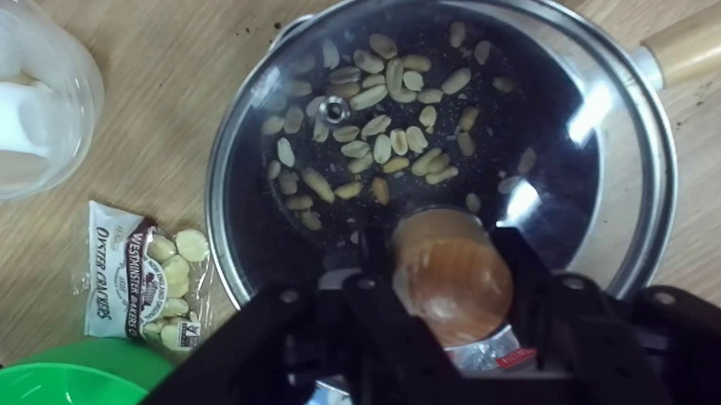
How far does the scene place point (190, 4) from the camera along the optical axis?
267 mm

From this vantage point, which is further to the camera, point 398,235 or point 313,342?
point 398,235

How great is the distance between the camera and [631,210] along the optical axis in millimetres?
196

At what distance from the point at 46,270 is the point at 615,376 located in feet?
1.142

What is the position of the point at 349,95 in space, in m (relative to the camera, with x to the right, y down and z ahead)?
(-0.006, -0.055, 0.263)

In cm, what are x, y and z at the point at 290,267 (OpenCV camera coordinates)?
(-3.4, 3.2, 25.1)

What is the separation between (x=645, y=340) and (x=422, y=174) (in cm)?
16.9

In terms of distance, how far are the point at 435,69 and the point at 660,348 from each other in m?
0.173

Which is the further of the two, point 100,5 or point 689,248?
point 689,248

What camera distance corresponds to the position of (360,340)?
10.6 cm

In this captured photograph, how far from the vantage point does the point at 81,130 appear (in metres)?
0.233

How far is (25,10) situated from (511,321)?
0.747 ft

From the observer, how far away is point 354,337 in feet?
0.369

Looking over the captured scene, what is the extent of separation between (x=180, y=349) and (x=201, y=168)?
0.122m

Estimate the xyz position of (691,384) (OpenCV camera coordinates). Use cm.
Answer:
(7.1, 3.9, 11.3)

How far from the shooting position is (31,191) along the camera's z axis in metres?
0.241

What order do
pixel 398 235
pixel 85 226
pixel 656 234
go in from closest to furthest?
1. pixel 398 235
2. pixel 656 234
3. pixel 85 226

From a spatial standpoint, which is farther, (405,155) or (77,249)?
(77,249)

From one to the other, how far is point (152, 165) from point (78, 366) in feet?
0.386

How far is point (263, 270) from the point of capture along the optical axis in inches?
8.91

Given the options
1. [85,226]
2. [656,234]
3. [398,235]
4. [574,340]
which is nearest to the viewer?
[574,340]

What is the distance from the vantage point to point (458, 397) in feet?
0.262

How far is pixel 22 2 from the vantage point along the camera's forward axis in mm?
215
